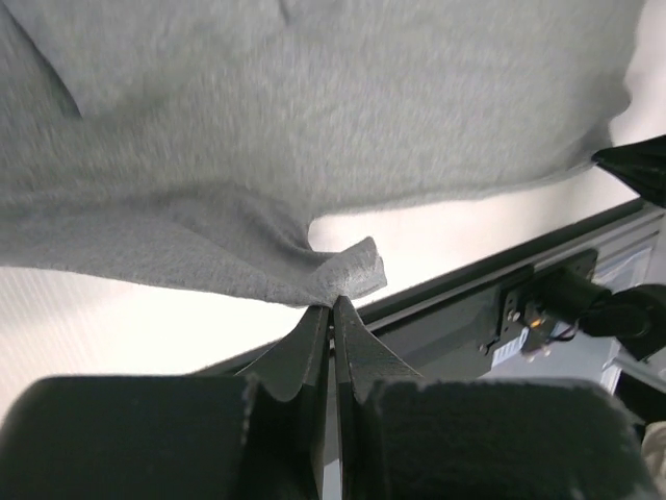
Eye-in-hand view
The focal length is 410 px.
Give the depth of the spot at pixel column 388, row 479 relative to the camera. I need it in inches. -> It's 1.1in away.
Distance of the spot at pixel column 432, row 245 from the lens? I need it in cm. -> The spot at pixel column 432, row 245 sits about 37.6cm away.
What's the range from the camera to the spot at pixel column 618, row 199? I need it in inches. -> It's about 21.3in away.
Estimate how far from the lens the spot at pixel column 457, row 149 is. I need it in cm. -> It's roughly 34.8cm from the lens.
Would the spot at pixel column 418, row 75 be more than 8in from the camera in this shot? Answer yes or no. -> yes
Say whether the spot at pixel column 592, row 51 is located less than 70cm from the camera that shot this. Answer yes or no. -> yes
